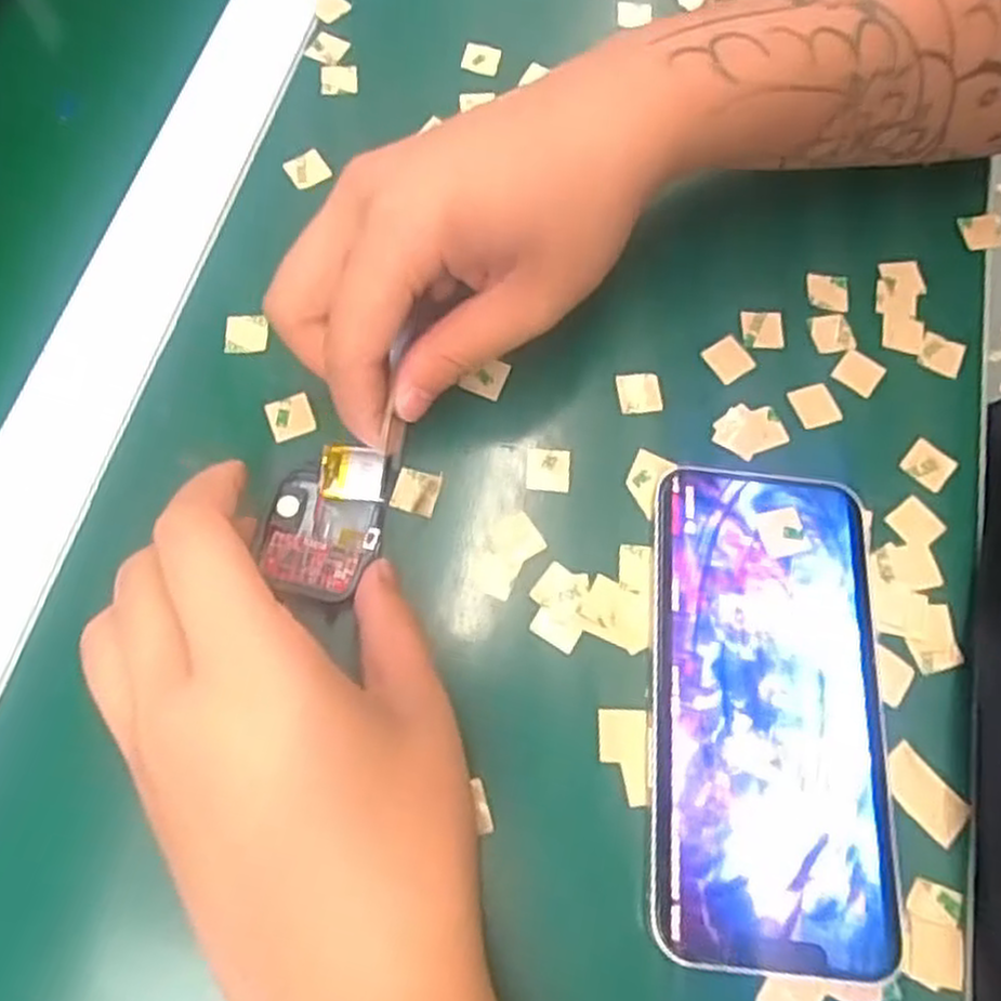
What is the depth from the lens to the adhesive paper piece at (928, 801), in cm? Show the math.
Opposite edges: (888, 755), (963, 831)
Real size parallel to the image plane ≈ 3.3 cm
Apparent size = sqrt((963 - 888)^2 + (831 - 755)^2) = 107 px
Focal length ≈ 840 px
Depth = focal length * real size / apparent size = 840 * 3.3 / 107 = 25.9 cm
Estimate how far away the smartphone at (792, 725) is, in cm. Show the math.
Opposite edges: (766, 475), (766, 977)
Real size parallel to the image plane ≈ 15.6 cm
Apparent size = 977 - 475 = 502 px
Depth = focal length * real size / apparent size = 840 * 15.6 / 502 = 26.1 cm
